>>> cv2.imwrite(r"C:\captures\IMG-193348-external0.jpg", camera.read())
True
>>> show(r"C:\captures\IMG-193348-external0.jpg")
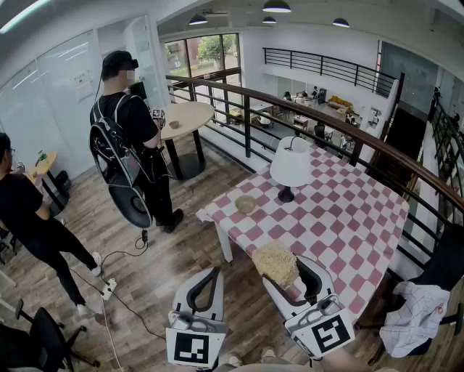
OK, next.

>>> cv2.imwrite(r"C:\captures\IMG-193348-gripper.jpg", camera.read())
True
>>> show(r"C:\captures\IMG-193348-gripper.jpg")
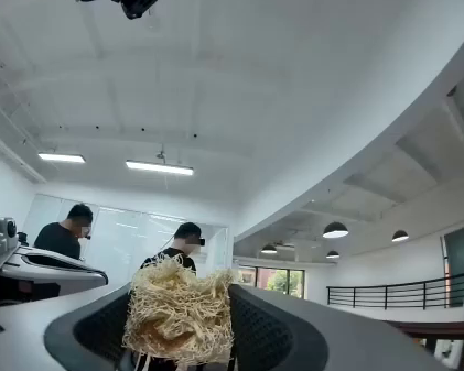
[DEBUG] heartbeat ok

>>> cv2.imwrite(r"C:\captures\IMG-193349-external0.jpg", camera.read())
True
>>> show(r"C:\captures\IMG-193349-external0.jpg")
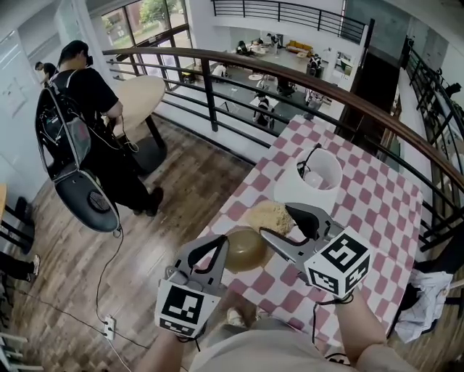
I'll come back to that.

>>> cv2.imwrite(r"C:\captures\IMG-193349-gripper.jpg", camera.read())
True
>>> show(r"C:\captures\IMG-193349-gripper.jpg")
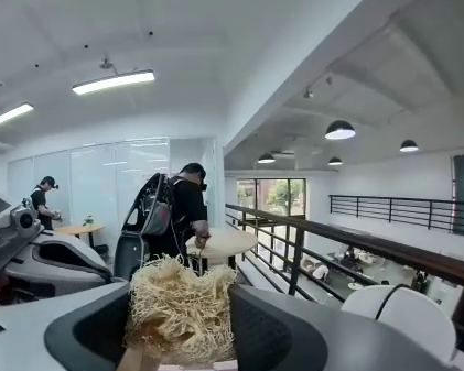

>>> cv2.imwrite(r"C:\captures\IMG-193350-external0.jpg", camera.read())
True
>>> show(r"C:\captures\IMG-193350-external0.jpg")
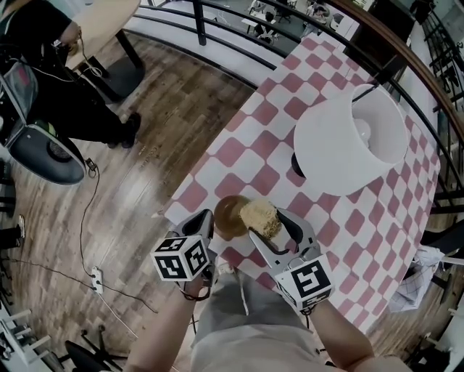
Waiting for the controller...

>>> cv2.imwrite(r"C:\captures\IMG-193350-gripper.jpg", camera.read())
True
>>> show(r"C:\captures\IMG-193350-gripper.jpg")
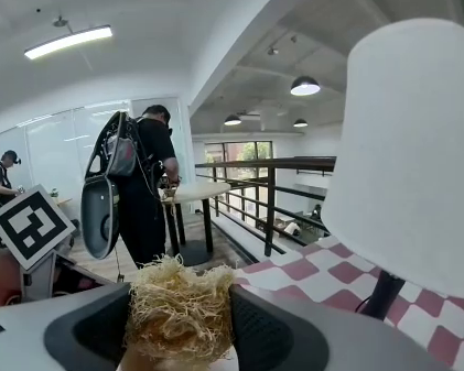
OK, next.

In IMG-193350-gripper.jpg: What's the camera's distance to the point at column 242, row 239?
approximately 6.3 ft
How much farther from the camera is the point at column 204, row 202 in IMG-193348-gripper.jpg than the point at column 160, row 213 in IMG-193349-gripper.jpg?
10.2 ft
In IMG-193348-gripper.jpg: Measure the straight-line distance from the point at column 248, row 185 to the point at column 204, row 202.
approximately 3.7 ft
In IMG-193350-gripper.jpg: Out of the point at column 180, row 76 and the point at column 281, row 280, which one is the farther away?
the point at column 180, row 76
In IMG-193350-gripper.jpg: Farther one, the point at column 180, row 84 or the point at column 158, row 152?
the point at column 180, row 84
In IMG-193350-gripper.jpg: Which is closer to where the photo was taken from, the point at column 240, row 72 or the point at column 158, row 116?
the point at column 158, row 116
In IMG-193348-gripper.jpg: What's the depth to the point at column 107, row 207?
approximately 10.6 ft
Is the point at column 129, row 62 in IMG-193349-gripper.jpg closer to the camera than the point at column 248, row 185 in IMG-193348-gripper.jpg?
yes
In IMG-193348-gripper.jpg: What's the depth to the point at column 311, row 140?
approximately 6.1 ft
